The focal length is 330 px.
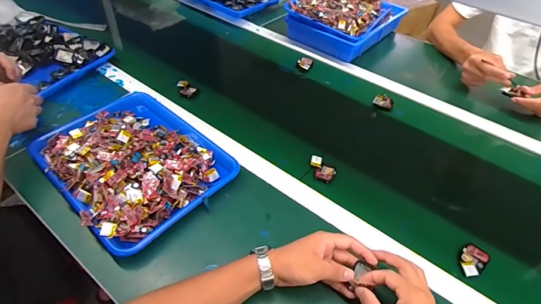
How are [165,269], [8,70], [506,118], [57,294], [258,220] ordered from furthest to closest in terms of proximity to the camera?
[506,118]
[57,294]
[8,70]
[258,220]
[165,269]

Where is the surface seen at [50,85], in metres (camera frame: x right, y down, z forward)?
(-0.501, -0.151, 0.745)

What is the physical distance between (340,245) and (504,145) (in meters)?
0.508

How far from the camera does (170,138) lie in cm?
62.3

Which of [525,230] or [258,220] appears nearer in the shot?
[258,220]

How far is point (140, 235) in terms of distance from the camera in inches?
19.81

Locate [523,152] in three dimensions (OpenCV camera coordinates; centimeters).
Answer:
(53.6, 0.2, 69.6)

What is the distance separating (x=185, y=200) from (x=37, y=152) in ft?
0.965

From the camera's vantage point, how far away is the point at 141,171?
54.5 cm

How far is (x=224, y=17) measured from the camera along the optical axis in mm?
1043

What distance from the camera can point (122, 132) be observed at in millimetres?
590

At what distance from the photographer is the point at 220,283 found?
41.0 centimetres

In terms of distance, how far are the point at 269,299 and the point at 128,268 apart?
21.2cm

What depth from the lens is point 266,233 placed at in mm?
528

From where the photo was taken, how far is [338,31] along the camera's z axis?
0.869m

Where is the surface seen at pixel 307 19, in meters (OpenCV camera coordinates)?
(0.102, -0.364, 0.897)

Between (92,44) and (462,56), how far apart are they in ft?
3.135

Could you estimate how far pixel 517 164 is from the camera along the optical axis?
0.703 metres

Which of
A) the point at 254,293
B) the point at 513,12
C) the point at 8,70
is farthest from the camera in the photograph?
the point at 8,70

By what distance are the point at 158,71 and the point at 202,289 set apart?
0.662 meters

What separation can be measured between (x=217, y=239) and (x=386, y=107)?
0.502m

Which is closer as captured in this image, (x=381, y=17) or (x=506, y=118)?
(x=506, y=118)
